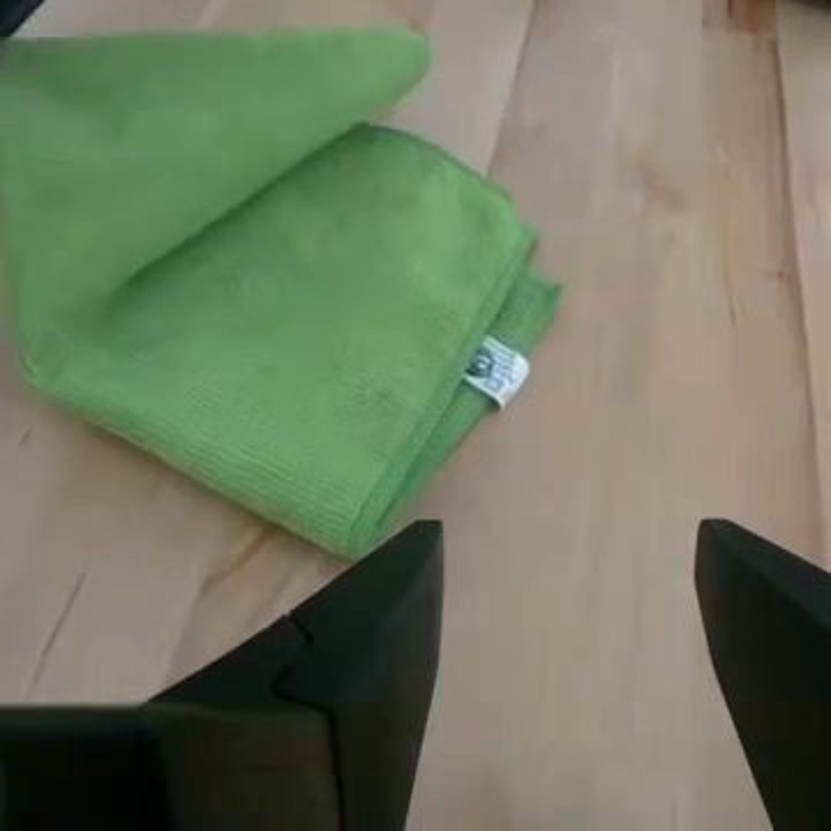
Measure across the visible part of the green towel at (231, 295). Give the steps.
Physical size ≈ 17.1 cm
Endpoints: (4, 304), (551, 284)
Size in pixels = √((551 − 4)² + (304 − 284)²) = 547 px
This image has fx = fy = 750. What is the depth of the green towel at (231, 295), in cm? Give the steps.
Distance from the camera = focal length × physical size / size in pixels = 750 × 17.1 / 547 = 23.4 cm
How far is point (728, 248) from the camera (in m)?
0.317
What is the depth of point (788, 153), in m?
0.364
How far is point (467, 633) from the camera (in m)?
0.205
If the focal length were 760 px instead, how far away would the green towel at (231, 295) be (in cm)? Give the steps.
Distance from the camera = focal length × physical size / size in pixels = 760 × 17.1 / 547 = 23.8 cm
